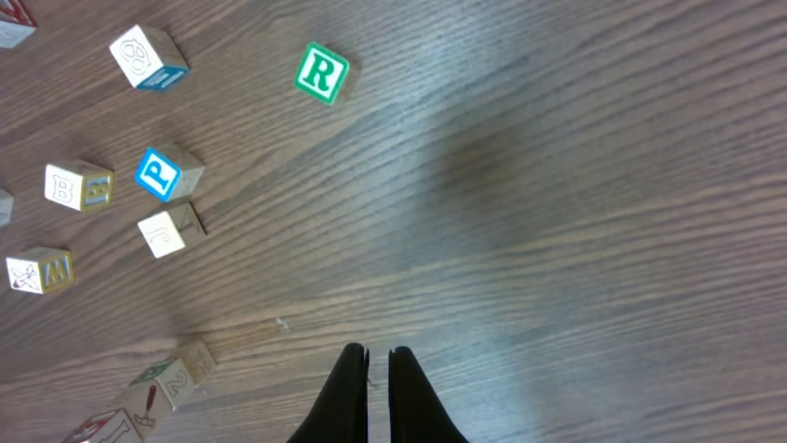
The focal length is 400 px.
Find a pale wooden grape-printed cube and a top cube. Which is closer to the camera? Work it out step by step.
Pale wooden grape-printed cube: at (42, 266), depth ≈ 32.8 cm
Top cube: at (145, 53), depth ≈ 26.4 cm
Compare the depths: 26.4 < 32.8
Answer: top cube
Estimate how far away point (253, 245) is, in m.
0.321
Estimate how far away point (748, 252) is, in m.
0.263
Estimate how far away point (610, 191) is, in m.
0.267
